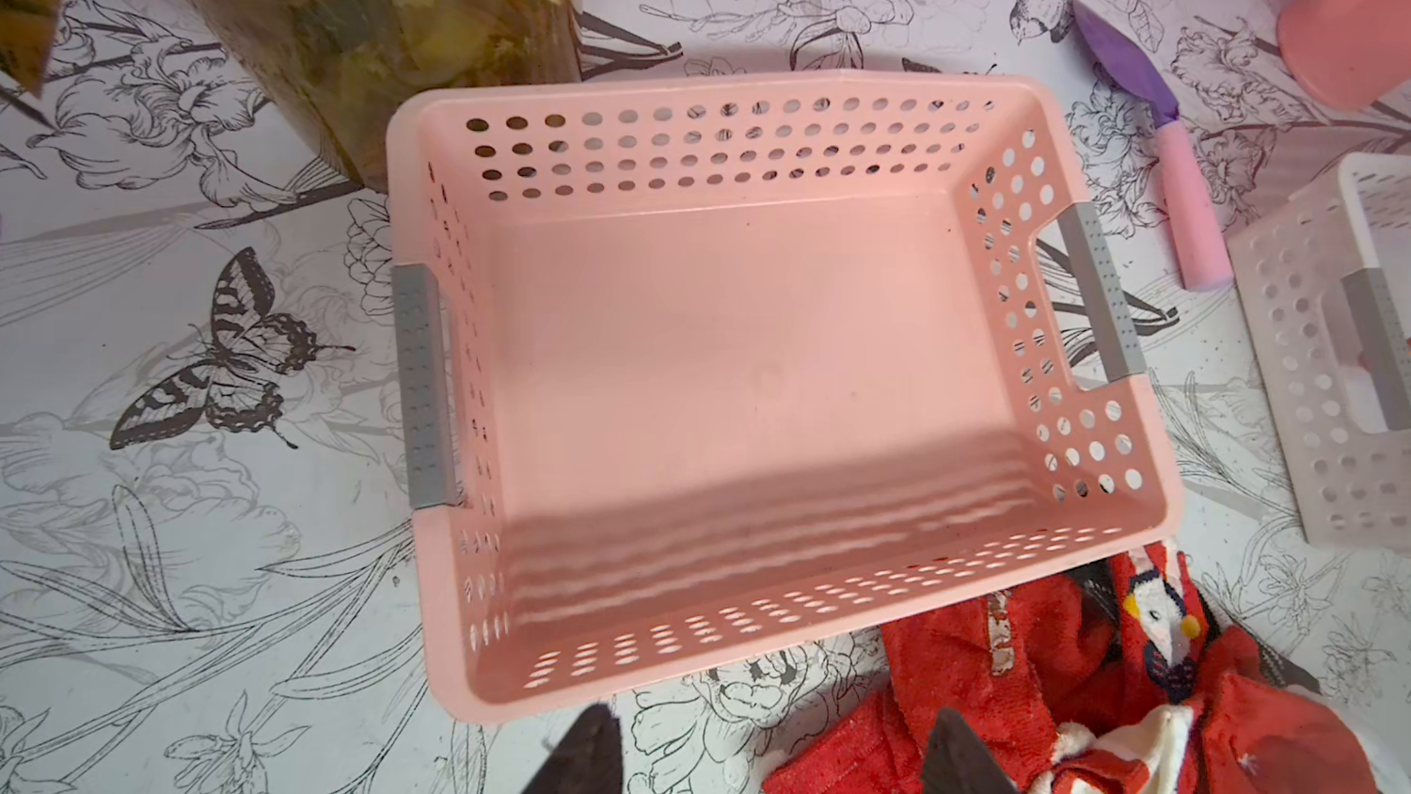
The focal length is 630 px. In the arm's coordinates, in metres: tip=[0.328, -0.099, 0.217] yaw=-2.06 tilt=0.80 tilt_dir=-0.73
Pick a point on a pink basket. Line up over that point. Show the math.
Pink basket: at (735, 368)
Where the gripper would land: (686, 663)
Gap right in the image ≈ 0.027 m
Gap up in the image ≈ 0.123 m
Image right, in the arm's axes = (cos(yaw), sin(yaw)) = (cos(-2.06), sin(-2.06)) = (-0.470, -0.883)
Image up, in the arm's axes = (-sin(yaw), cos(yaw)) = (0.883, -0.470)
Move = gap right × image right + gap up × image up = 0.027 × (-0.470, -0.883) + 0.123 × (0.883, -0.470) = (0.096, -0.082) m
Goal = tip + move = (0.328, -0.099) + (0.096, -0.082) = (0.424, -0.181) m
Distance to move = √(0.096² + (-0.082)²) = 0.126 m
Lined up to begin with (within 0.02 m)? 0.126 ≥ 0.02, so no
